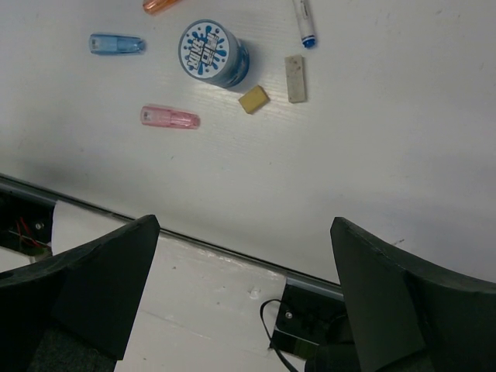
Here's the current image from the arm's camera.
I'm about to grab the pink clip. How wide is it? (in mm) Digits only.
28

From the camera's point of view, is the pink clip or the pen seen at column 305, row 23 farther away?
pink clip

What would a ruler say the pink clip is, lengthwise? (in mm) Digits only.
85

